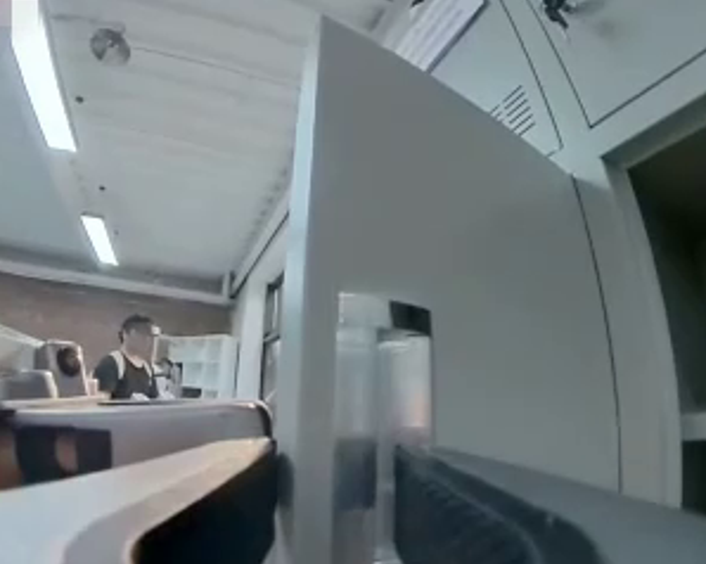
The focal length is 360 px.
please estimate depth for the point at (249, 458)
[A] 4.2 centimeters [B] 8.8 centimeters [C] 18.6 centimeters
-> [B] 8.8 centimeters
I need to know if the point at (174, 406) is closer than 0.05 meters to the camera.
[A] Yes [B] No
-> [B] No
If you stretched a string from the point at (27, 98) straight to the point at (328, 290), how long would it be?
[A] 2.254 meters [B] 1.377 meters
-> [A] 2.254 meters
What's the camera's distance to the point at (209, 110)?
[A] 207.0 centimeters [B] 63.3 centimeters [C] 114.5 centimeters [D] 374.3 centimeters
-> [A] 207.0 centimeters
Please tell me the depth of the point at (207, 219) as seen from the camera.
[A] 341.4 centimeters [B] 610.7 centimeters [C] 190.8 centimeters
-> [A] 341.4 centimeters
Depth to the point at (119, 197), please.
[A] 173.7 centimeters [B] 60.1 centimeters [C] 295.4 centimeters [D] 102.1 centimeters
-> [C] 295.4 centimeters
